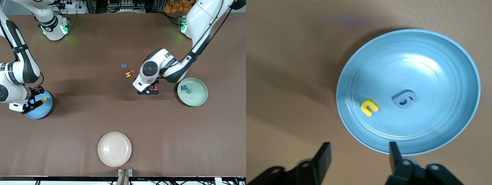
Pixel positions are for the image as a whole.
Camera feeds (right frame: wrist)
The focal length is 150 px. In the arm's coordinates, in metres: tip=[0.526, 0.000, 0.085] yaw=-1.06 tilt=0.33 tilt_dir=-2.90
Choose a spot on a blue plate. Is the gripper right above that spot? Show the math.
Blue plate: at (446, 127)
Spot straight below the gripper: (366, 110)
Gap right in the image ≈ 0.125 m
Gap up in the image ≈ -0.025 m
Image right, in the arm's axes = (cos(yaw), sin(yaw)) = (cos(-1.06), sin(-1.06)) = (0.489, -0.872)
Image up, in the arm's axes = (-sin(yaw), cos(yaw)) = (0.872, 0.489)
Move = gap right · image right + gap up · image up = 0.125 · (0.489, -0.872) + (-0.025) · (0.872, 0.489) = (0.039, -0.121) m
New position = tip + move = (0.526, 0.000) + (0.039, -0.121) = (0.565, -0.121) m
Length of the move = √(0.039² + (-0.121)²) = 0.127 m
Lined up (within 0.02 m)? 0.127 ≥ 0.02, so no
